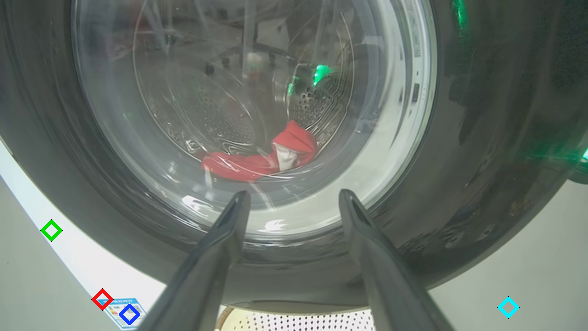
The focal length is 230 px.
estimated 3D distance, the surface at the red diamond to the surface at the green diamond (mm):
158
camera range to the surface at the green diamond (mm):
289
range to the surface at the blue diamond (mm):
388
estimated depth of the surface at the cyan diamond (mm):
457
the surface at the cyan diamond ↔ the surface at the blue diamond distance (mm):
768
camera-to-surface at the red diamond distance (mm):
362
